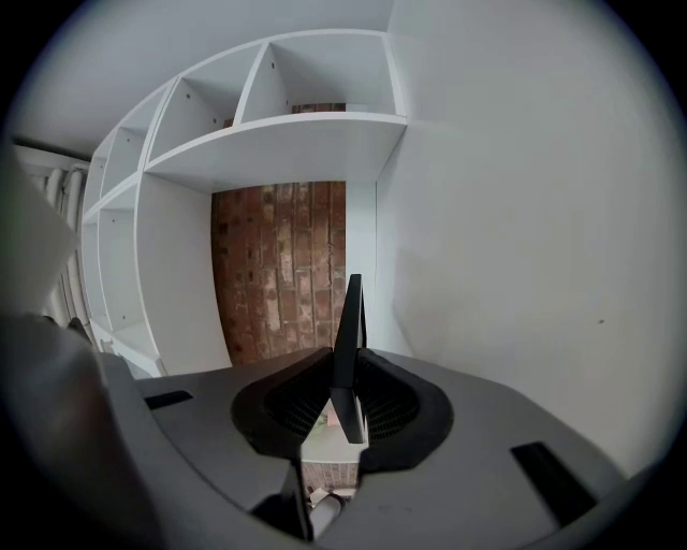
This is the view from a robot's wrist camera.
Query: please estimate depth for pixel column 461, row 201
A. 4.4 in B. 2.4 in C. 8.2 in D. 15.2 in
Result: A
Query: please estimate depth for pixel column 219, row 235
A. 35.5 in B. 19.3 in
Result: B
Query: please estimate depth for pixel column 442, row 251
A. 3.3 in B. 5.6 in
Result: B
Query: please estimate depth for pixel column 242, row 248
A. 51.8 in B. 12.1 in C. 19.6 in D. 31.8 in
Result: C
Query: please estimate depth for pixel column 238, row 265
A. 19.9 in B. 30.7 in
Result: A
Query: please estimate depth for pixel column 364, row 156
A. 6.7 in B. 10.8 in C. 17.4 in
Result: B
